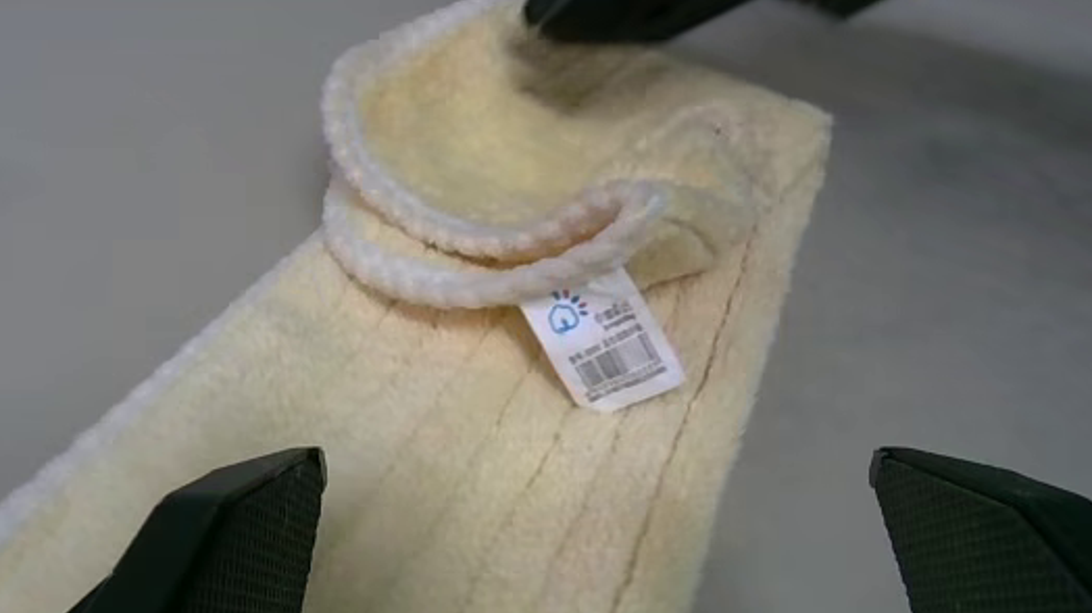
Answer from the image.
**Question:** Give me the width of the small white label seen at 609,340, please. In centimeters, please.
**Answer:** 2.3 centimeters

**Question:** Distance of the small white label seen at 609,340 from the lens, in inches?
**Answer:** 6.8 inches

